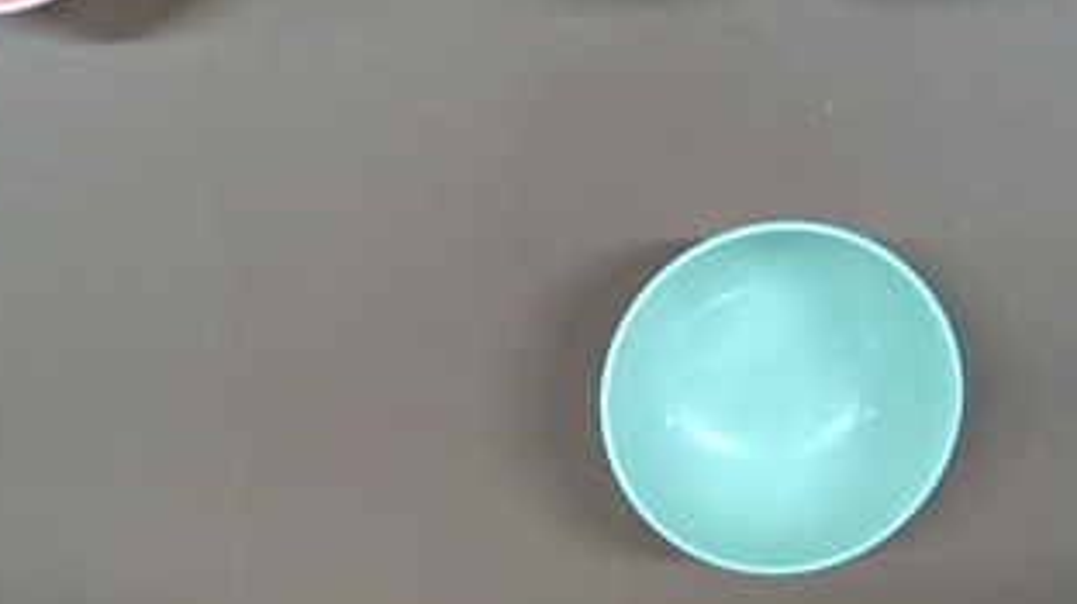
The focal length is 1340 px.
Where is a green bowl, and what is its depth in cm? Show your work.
Pixel: (781, 381)
Edge pixels: (602, 398), (961, 398)
Span in the image = 961 − 602 = 359 px
True span ≈ 13.6 cm
Distance = focal length × true span ÷ span in the image = 1340 × 13.6 ÷ 359 = 50.8 cm
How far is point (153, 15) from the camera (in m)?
0.511
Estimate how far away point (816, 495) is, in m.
0.540
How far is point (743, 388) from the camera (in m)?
0.547
